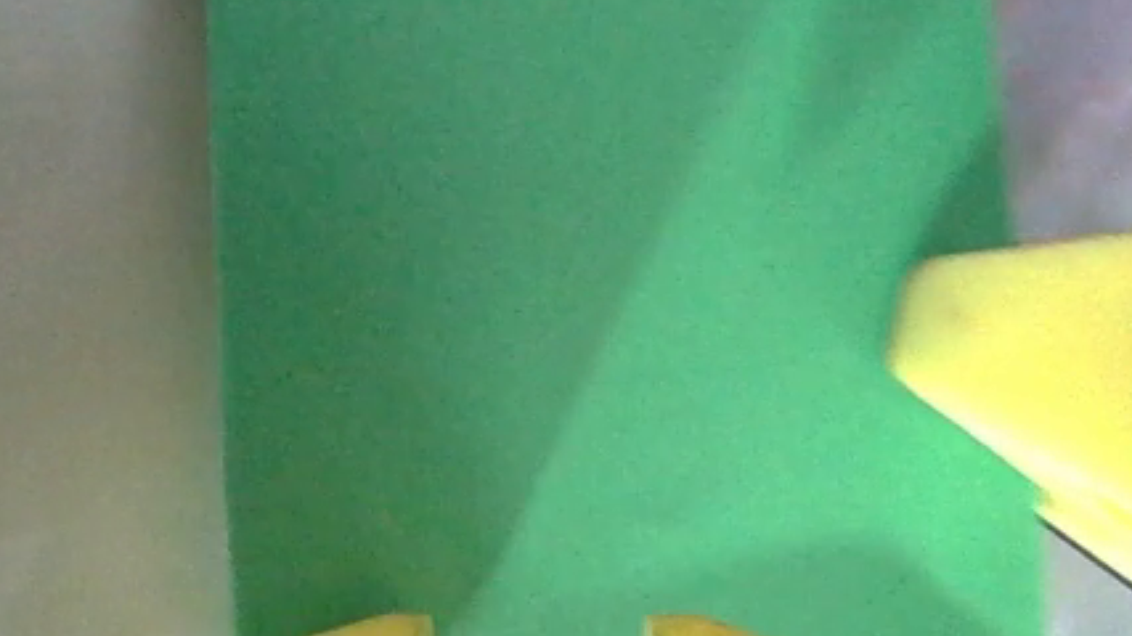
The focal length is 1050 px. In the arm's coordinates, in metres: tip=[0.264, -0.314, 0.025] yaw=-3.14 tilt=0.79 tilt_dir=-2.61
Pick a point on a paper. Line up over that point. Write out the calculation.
Paper: pixel (579, 226)
Spot straight below the gripper: (511, 586)
Gap right in the picture ≈ 0.009 m
Gap up in the picture ≈ 0.033 m
Picture right, in the arm's axes = (cos(yaw), sin(yaw)) = (cos(-3.14), sin(-3.14)) = (-1.000, -0.002)
Picture up, in the arm's axes = (-sin(yaw), cos(yaw)) = (0.002, -1.000)
Move = gap right × picture right + gap up × picture up = 0.009 × (-1.000, -0.002) + 0.033 × (0.002, -1.000) = (-0.009, -0.033) m
Target = tip + move = (0.264, -0.314) + (-0.009, -0.033) = (0.255, -0.347) m
Distance to move = √((-0.009)² + (-0.033)²) = 0.034 m
Lined up to begin with (within 0.02 m)? 0.034 ≥ 0.02, so no
